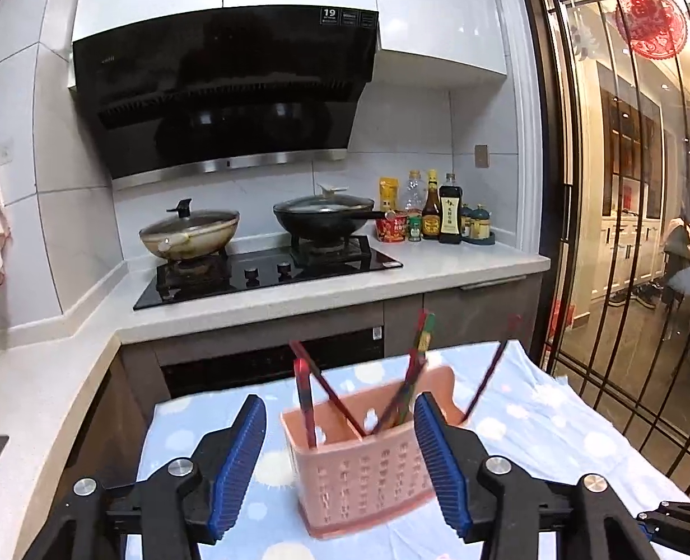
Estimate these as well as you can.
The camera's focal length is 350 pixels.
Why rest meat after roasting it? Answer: Resting lets the juices settle back into the meat, so less runs out when it is carved.
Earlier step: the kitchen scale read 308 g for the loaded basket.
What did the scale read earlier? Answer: The scale read 308 g for the loaded basket.
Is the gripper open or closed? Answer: It is open.
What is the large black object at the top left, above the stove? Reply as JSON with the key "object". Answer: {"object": "range hood"}
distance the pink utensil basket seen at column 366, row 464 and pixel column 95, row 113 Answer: 1.100 metres or so.
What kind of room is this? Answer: It is a kitchen with pale counters and grey cabinets.
